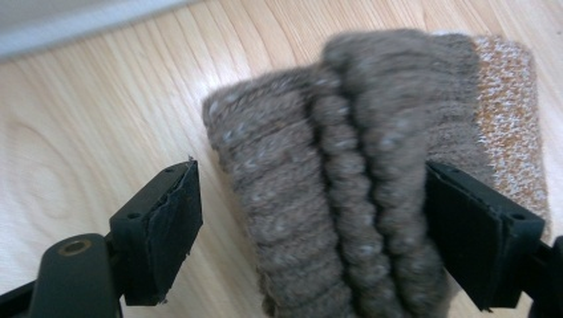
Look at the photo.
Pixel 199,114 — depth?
It's 0.139 metres away.
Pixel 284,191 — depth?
It's 0.081 metres away.
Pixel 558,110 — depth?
It's 0.200 metres away.
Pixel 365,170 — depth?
It's 0.081 metres away.
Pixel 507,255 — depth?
It's 0.062 metres away.
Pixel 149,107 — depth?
It's 0.134 metres away.
